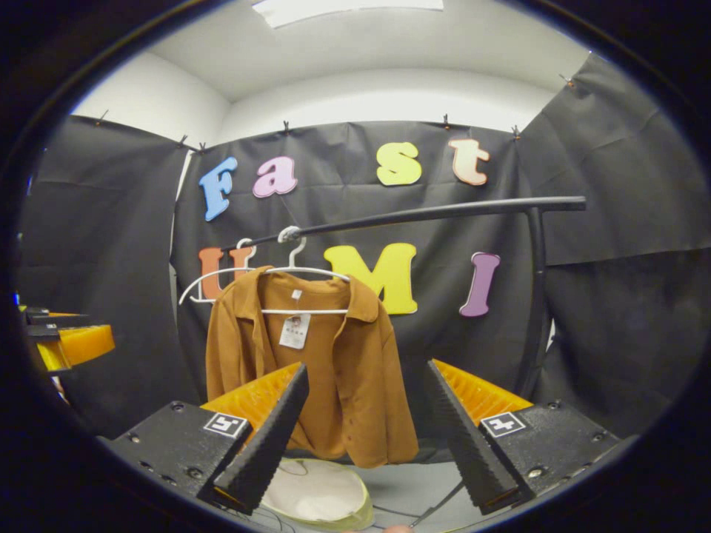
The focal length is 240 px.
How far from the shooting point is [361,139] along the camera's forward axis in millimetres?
921

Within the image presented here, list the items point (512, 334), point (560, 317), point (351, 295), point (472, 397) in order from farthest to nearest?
point (512, 334) > point (560, 317) > point (351, 295) > point (472, 397)

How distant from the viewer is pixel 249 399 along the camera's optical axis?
94 mm

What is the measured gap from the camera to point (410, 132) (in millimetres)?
916

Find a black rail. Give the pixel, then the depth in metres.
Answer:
(423, 215), 0.293 metres

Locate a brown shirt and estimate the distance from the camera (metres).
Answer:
(328, 371), 0.462 metres

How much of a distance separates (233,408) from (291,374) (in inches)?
2.07

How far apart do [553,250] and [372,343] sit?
0.845 metres

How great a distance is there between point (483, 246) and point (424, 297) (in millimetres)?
348

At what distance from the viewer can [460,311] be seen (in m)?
0.858

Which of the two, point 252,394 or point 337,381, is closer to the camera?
point 252,394

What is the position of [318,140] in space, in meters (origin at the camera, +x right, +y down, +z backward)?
(-0.176, -0.649, -0.926)

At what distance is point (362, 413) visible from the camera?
0.429 m

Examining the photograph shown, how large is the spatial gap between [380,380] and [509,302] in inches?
29.40

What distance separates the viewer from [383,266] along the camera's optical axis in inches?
34.21

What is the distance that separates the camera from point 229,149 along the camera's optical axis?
93.3 centimetres

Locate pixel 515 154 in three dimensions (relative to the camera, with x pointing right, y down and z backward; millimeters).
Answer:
(798, -659, -872)

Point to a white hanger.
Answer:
(293, 268)

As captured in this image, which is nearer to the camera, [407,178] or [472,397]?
[472,397]

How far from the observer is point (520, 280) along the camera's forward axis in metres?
0.855
